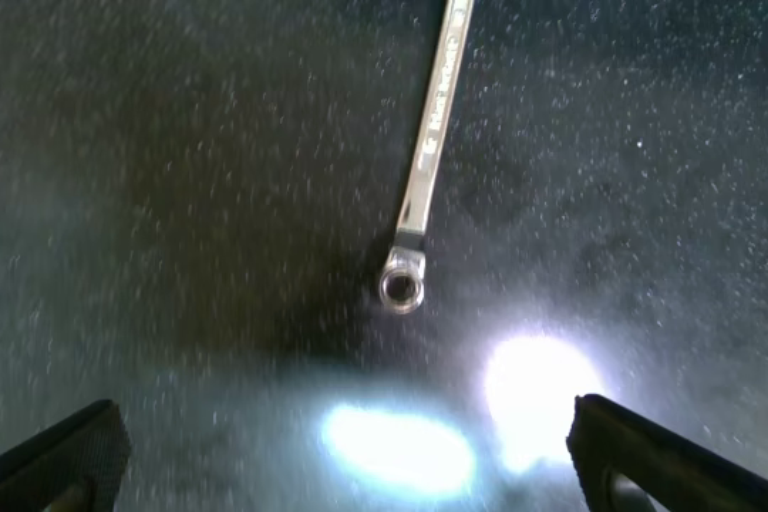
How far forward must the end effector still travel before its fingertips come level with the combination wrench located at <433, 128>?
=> Approx. 0.135 m
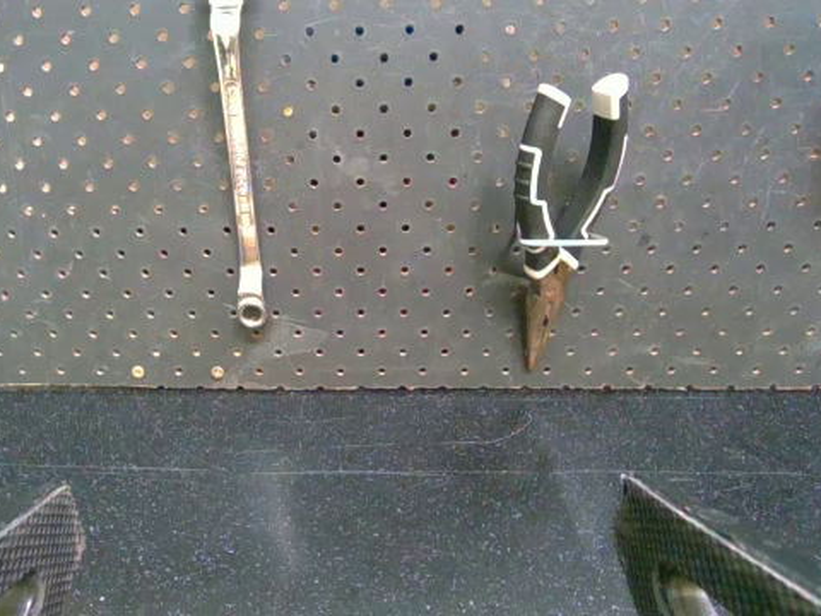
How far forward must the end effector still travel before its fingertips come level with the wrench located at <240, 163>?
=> Approx. 0.236 m
